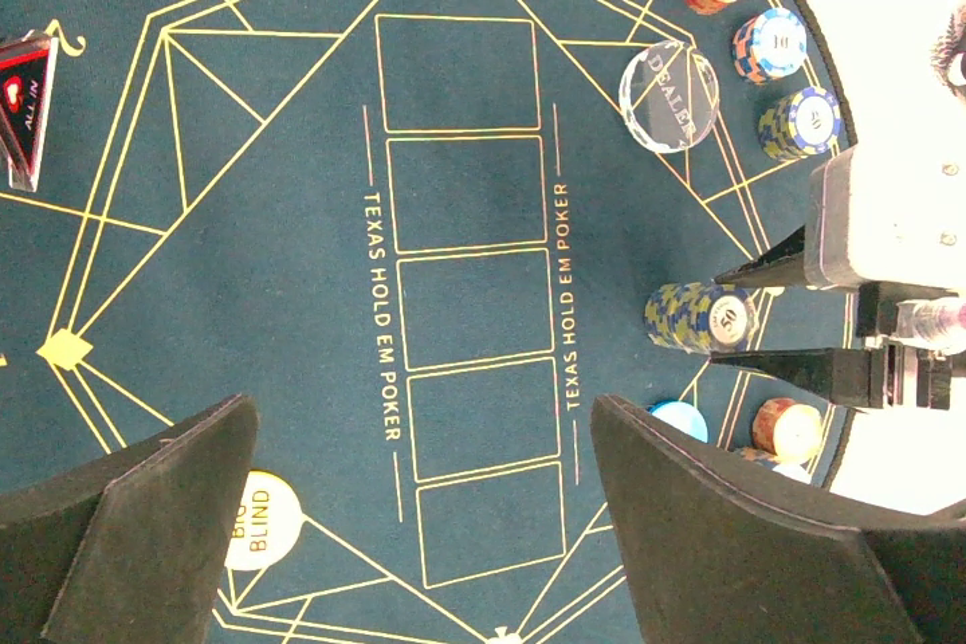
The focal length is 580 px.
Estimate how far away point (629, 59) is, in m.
0.335
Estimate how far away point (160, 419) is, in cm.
28.0
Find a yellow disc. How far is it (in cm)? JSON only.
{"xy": [267, 522], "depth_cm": 29.3}
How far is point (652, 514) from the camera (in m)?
0.109
